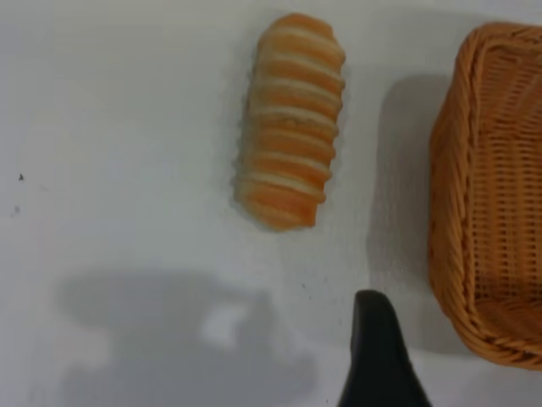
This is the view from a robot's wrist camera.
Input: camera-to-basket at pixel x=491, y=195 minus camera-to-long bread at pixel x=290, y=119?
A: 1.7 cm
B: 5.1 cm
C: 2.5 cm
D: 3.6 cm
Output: B
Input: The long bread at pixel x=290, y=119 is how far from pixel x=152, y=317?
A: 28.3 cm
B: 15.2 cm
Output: B
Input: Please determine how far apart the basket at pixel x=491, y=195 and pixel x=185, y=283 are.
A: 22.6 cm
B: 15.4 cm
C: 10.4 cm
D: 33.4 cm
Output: A
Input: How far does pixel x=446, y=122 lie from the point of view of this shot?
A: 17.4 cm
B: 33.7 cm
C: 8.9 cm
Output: B
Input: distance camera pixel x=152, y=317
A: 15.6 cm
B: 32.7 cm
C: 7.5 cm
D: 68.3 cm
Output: B
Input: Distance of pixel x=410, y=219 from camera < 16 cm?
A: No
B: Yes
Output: A
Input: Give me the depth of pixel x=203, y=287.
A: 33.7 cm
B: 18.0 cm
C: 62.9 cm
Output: A
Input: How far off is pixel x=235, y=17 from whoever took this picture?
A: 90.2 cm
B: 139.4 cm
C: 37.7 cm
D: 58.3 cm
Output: C
